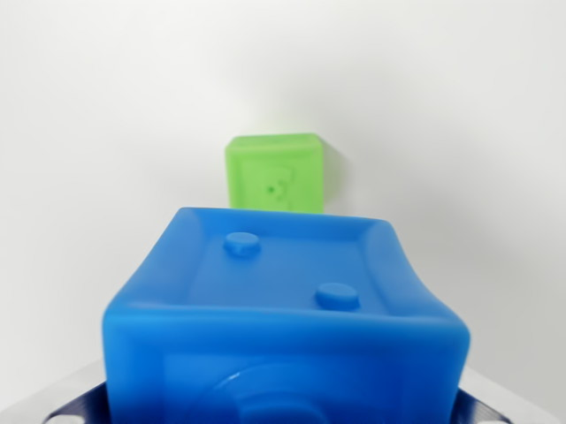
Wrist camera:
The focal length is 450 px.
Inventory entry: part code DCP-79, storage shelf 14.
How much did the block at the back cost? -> The photo can't tell us that.
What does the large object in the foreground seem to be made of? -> It seems to be made of smooth plastic or soft rubber.
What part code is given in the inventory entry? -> DCP-79
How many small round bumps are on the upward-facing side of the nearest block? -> There are two small round bumps on it.
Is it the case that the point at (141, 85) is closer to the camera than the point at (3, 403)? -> yes
